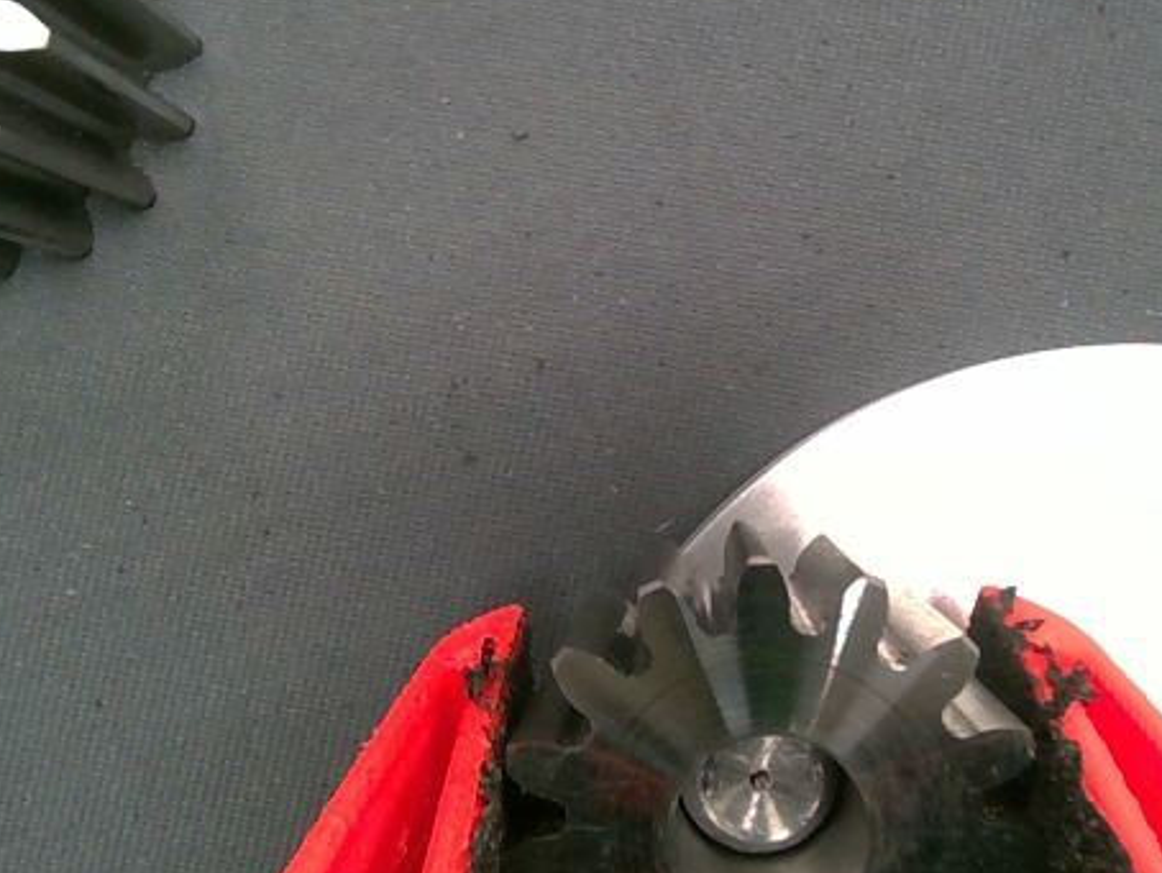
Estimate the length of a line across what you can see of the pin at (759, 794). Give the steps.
Actual size: about 1.0 cm
Edges: (723, 849), (797, 738)
Size in the image = sqrt((797 - 723)^2 + (849 - 738)^2) = 133 px
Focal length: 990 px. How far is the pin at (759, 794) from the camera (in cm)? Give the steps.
Distance from the camera = focal length * actual size / size in the image = 990 * 1.0 / 133 = 7.4 cm
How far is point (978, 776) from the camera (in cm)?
7.5
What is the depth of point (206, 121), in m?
0.121
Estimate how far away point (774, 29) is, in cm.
12.1
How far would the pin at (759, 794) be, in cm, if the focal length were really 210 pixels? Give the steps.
Distance from the camera = focal length * actual size / size in the image = 210 * 1.0 / 133 = 1.6 cm
